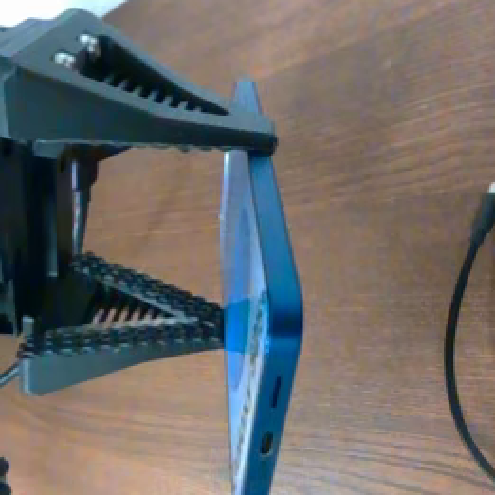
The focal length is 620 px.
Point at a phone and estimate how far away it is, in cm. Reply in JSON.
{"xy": [262, 296], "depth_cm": 13.1}
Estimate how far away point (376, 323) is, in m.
0.334
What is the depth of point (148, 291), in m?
0.246
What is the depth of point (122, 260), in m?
0.537
